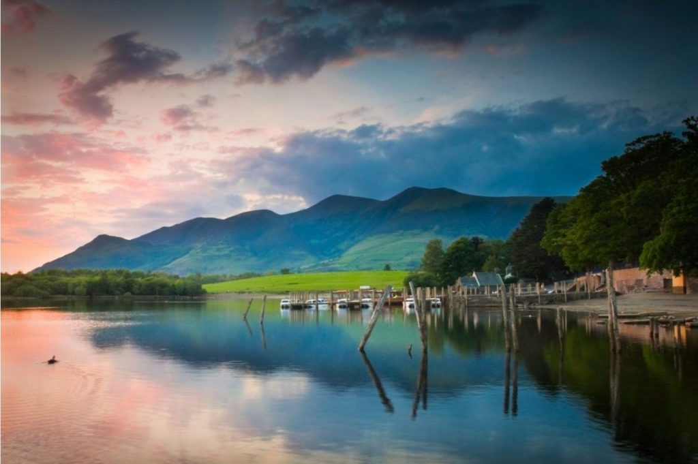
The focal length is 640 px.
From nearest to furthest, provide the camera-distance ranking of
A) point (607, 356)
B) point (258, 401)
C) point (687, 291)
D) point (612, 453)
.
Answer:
1. point (612, 453)
2. point (258, 401)
3. point (607, 356)
4. point (687, 291)

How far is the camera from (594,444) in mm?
16703

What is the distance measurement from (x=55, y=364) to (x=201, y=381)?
11.4 meters

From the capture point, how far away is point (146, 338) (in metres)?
49.7

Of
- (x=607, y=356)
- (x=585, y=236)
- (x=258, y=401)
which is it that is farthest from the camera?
(x=585, y=236)

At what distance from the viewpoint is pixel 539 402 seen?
21906 mm

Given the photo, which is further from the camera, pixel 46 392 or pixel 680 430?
pixel 46 392

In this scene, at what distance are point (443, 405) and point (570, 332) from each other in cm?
2603

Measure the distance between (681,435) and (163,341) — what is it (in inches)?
1476

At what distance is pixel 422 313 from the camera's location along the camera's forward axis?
34.7m

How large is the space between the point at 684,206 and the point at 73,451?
4267 centimetres

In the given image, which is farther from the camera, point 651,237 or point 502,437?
point 651,237

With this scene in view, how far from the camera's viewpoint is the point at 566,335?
42.8 metres

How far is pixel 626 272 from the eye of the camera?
76.3 meters

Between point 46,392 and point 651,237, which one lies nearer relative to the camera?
point 46,392

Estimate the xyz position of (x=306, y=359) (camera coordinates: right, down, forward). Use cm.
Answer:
(-236, 706, 3559)

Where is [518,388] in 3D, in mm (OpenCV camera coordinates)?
(6465, 5984, 24516)

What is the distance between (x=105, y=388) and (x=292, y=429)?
11.6 meters

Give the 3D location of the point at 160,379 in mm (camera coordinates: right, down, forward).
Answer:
(-8464, 6642, 28844)

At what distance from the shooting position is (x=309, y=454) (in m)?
16.5

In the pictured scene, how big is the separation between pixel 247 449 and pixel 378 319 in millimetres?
51691

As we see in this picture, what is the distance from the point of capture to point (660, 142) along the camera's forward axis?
6944 cm

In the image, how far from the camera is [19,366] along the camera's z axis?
33719 mm
